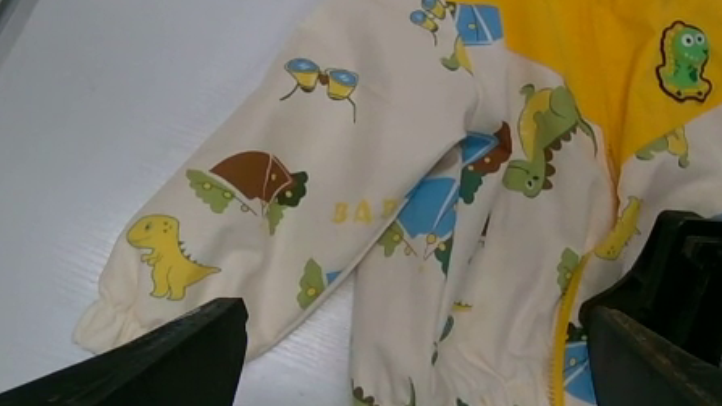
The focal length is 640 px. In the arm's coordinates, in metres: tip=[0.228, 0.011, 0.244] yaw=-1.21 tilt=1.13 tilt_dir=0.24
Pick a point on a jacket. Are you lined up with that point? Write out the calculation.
Jacket: pixel (407, 96)
Going straight down, the gripper lands at: (330, 363)
Gap right in the picture ≈ 0.034 m
Gap up in the picture ≈ 0.150 m
Picture right, in the arm's axes = (cos(yaw), sin(yaw)) = (cos(-1.21), sin(-1.21)) = (0.353, -0.936)
Picture up, in the arm's axes = (-sin(yaw), cos(yaw)) = (0.936, 0.353)
Move = gap right * picture right + gap up * picture up = 0.034 * (0.353, -0.936) + 0.150 * (0.936, 0.353) = (0.152, 0.021) m
New position = tip + move = (0.228, 0.011) + (0.152, 0.021) = (0.380, 0.032) m
Distance to move = sqrt(0.152^2 + 0.021^2) = 0.153 m
Lined up (within 0.02 m)? 0.153 >= 0.02, so no
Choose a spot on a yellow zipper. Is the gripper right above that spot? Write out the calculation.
Yellow zipper: pixel (559, 390)
Going straight down, the gripper lands at: (330, 363)
Gap right in the picture ≈ 0.140 m
Gap up in the picture ≈ -0.014 m
Picture right, in the arm's axes = (cos(yaw), sin(yaw)) = (cos(-1.21), sin(-1.21)) = (0.353, -0.936)
Picture up, in the arm's axes = (-sin(yaw), cos(yaw)) = (0.936, 0.353)
Move = gap right * picture right + gap up * picture up = 0.140 * (0.353, -0.936) + (-0.014) * (0.936, 0.353) = (0.036, -0.136) m
New position = tip + move = (0.228, 0.011) + (0.036, -0.136) = (0.264, -0.125) m
Distance to move = sqrt(0.036^2 + (-0.136)^2) = 0.141 m
Lined up (within 0.02 m)? 0.141 >= 0.02, so no
